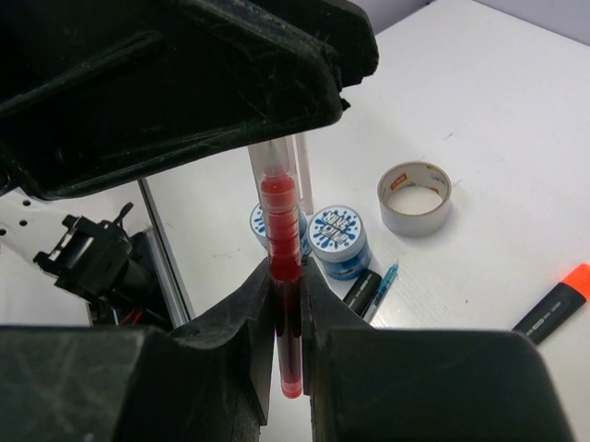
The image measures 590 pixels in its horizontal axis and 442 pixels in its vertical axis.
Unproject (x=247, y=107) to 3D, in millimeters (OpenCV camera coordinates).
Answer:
(-11, -22, 70)

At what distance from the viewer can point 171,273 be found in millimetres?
516

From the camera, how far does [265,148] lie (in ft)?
0.301

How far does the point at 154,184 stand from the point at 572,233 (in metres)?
0.609

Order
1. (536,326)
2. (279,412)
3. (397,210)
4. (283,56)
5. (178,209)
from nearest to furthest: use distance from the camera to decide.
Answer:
1. (283,56)
2. (279,412)
3. (536,326)
4. (397,210)
5. (178,209)

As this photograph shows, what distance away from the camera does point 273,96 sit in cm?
6.7

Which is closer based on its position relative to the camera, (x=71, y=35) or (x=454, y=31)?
(x=71, y=35)

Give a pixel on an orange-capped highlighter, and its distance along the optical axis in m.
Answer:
(553,302), 0.350 m

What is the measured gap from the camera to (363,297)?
0.406 m

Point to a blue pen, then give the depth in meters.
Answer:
(386,279), 0.417 meters

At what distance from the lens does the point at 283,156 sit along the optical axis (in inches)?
3.72

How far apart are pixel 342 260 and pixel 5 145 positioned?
0.335m

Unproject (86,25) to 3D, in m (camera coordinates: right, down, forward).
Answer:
(-0.043, -0.038, 0.071)

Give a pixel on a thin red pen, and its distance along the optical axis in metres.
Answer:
(281, 222), 0.102 metres

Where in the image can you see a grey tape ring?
[417, 195]

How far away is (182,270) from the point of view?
20.14 inches

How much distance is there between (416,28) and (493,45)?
0.151m

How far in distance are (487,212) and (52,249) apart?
0.489 m

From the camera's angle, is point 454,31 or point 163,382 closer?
point 163,382

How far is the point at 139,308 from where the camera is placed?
47.2cm

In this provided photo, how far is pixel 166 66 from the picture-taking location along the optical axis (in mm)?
71
